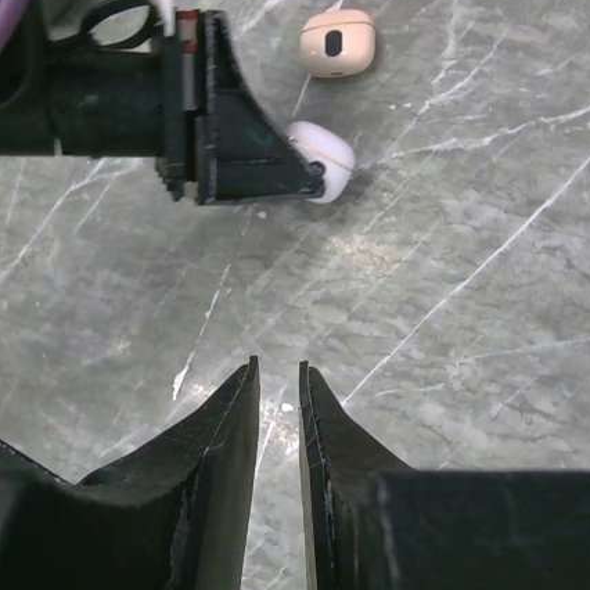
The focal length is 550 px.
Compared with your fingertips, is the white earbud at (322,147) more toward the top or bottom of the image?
top
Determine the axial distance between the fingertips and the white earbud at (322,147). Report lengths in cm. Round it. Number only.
22
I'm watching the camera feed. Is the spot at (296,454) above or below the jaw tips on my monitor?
below
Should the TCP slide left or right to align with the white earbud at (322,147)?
right
